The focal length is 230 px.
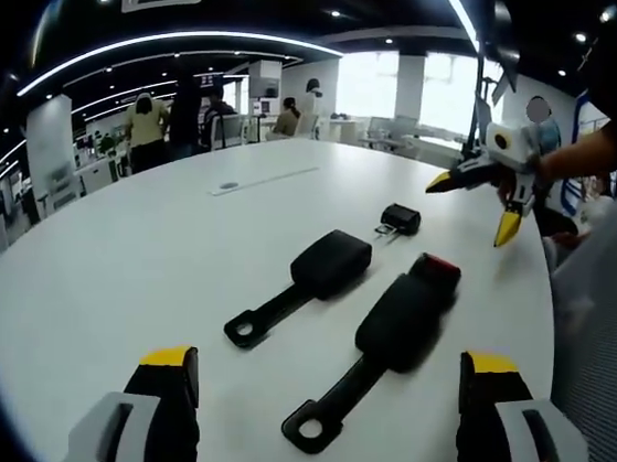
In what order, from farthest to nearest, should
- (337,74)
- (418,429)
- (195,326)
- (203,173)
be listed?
(337,74) → (203,173) → (195,326) → (418,429)

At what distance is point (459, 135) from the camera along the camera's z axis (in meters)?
3.491

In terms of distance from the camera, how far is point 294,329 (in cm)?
18.8

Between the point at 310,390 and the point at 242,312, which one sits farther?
the point at 242,312

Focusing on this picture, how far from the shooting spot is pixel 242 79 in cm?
543.6

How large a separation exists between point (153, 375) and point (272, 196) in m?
0.393

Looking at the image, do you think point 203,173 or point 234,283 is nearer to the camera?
point 234,283

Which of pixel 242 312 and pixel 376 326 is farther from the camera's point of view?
pixel 242 312

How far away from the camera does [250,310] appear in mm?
196

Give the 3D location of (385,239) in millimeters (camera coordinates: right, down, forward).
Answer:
(107, 12, 311)

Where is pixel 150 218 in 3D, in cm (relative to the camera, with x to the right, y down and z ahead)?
(-30.6, -2.6, 37.7)

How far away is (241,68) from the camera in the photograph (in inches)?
210.20

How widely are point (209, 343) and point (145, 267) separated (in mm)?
165

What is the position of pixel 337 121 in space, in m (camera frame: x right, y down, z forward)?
(0.563, -2.284, 4.468)

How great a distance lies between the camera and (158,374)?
69mm

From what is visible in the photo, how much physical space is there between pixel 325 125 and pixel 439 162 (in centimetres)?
284.8

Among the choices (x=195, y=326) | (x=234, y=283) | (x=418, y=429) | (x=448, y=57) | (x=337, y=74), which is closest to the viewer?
(x=418, y=429)

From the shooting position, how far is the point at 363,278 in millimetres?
243

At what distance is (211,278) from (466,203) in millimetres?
532

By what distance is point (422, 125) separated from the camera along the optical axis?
12.936 ft

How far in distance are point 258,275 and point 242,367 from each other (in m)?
0.111

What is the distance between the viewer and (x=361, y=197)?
1.452 ft

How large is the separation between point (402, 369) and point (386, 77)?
18.120ft
